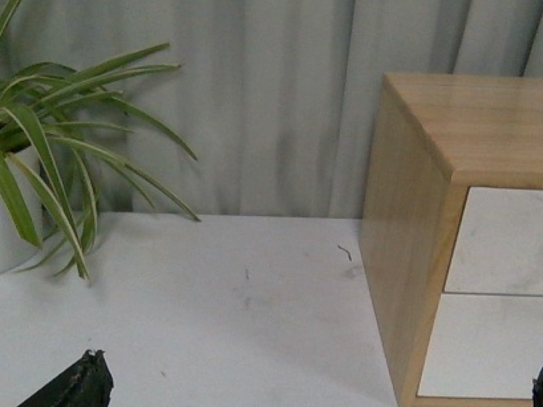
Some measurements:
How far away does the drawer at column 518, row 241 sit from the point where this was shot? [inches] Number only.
13.5

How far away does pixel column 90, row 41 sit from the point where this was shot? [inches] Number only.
24.3

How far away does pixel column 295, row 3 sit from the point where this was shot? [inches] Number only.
23.1

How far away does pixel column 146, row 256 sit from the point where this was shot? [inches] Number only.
24.2

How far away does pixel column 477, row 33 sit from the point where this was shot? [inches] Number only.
23.2

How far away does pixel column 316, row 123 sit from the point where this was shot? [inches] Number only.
25.8

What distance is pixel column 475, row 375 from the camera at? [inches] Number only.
15.8

